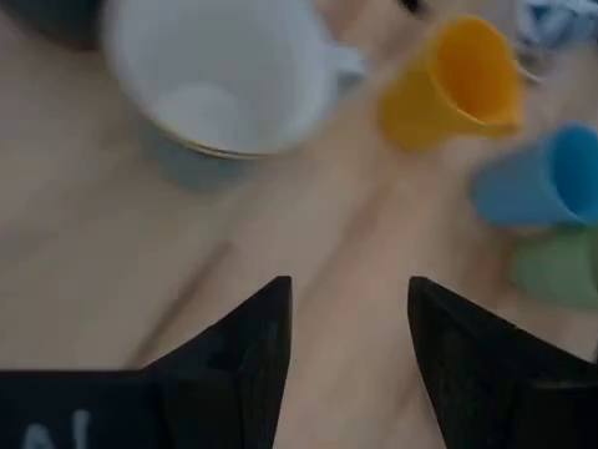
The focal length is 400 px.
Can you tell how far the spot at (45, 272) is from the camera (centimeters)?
24.0 cm
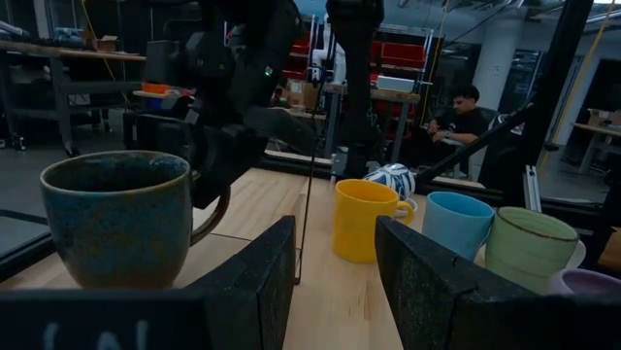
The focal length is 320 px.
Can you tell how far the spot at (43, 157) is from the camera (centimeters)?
339.6 cm
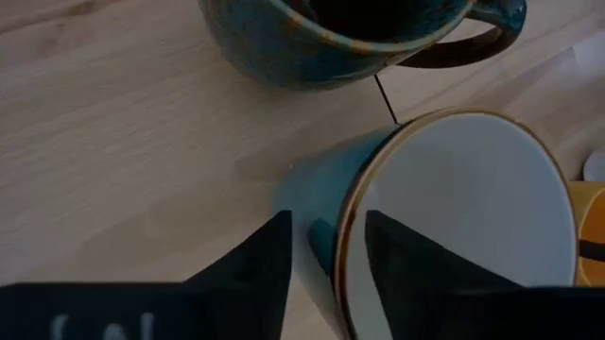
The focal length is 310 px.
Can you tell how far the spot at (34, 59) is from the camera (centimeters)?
18.7 cm
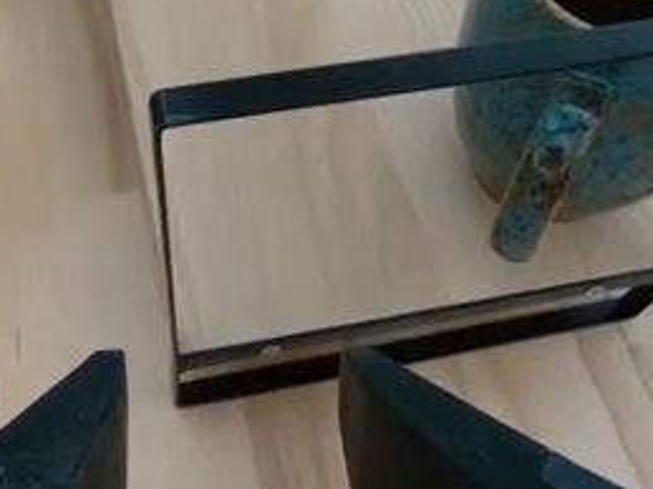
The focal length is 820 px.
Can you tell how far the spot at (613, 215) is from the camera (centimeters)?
35.5 cm
